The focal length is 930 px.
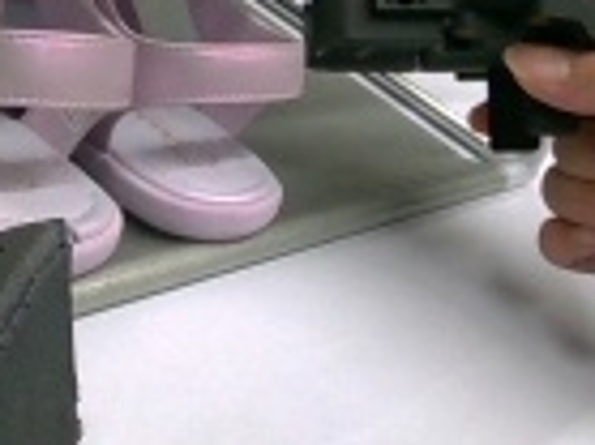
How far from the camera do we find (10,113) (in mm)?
264

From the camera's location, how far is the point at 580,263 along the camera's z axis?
12.86 inches

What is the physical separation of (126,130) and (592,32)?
0.143m

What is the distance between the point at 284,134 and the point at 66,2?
0.138 metres

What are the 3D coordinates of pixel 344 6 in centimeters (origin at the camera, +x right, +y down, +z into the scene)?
(1.4, -6.6, 28.7)

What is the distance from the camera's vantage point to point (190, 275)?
27.3 centimetres

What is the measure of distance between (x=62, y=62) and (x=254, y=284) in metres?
0.104

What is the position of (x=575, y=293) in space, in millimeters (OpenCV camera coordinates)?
(109, 28, 369)

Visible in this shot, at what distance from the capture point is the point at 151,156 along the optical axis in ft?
0.919

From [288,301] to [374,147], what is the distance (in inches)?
5.19

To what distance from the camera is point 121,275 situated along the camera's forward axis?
252 mm

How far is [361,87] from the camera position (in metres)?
0.454

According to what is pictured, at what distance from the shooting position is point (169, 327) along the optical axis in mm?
254

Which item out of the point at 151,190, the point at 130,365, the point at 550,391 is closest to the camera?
the point at 130,365

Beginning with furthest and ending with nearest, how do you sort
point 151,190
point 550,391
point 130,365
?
point 550,391
point 151,190
point 130,365

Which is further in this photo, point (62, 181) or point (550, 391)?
point (550, 391)

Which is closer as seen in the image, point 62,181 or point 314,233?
point 62,181

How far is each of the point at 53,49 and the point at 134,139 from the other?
0.079 metres

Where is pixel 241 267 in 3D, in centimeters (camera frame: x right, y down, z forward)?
(-1.8, 1.4, 29.1)

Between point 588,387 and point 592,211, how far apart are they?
0.059 metres

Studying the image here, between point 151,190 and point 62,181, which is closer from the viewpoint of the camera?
point 62,181

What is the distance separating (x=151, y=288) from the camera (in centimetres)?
26.1

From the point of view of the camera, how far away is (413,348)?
11.50 inches
